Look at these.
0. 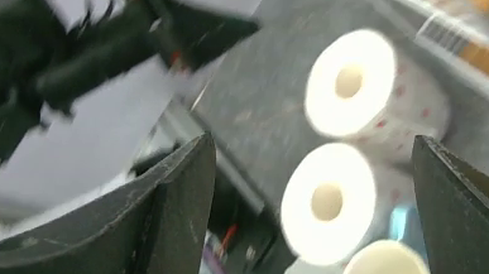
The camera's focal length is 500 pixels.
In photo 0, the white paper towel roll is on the right.
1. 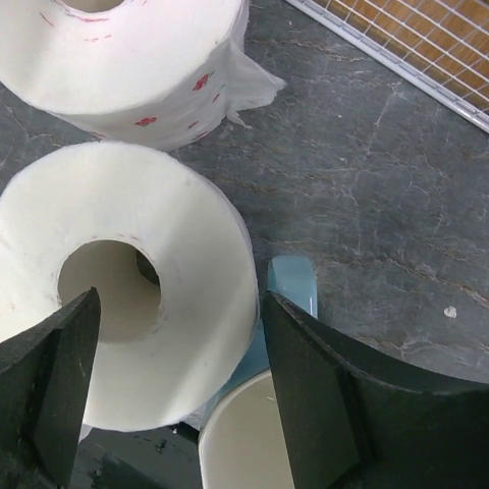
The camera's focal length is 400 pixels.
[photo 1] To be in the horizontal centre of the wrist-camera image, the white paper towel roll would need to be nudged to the right.
